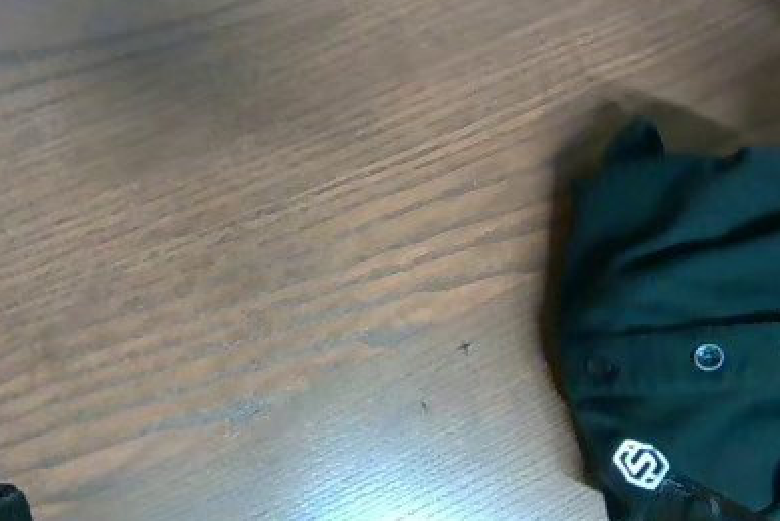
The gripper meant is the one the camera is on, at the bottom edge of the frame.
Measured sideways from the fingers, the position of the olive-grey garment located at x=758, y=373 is 20 centimetres to the right.
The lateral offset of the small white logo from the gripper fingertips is 15 centimetres to the right.
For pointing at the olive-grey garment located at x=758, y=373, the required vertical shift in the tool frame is down.
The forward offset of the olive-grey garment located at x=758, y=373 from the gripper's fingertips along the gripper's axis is 19 centimetres.
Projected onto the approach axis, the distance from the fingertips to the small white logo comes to 17 centimetres.
